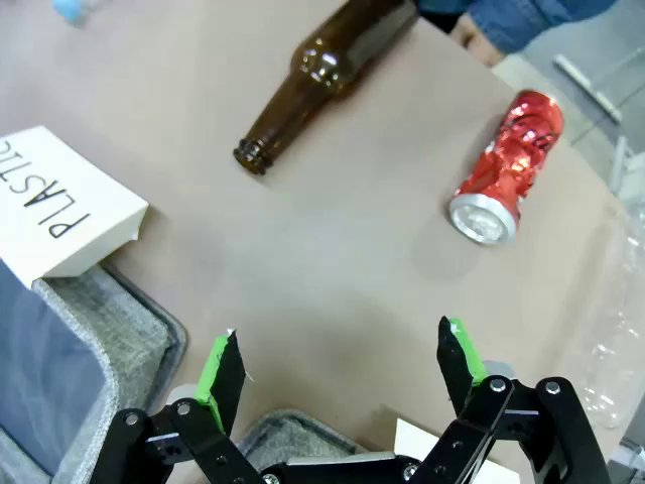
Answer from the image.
(1) Guess how far the crushed red can at x=508, y=166 is from the lens. Answer in cm. Just the number.
Solution: 23.5
(2) Range to the spot at pixel x=251, y=24? Answer in cm. Just the number.
Solution: 26.1
(3) At what distance from the camera does the spot at pixel x=450, y=207 appear? Answer in cm. Just the number.
Solution: 25.7
(4) The spot at pixel x=450, y=52 vs the spot at pixel x=228, y=219, which is nearer the lens?
Solution: spot at pixel x=228, y=219
(5) What is the depth value of the spot at pixel x=511, y=329? Answer in cm. Just the number.
Solution: 26.1
(6) Estimate the distance from the camera to the spot at pixel x=350, y=289. Answer in cm. Just the number.
Solution: 24.8
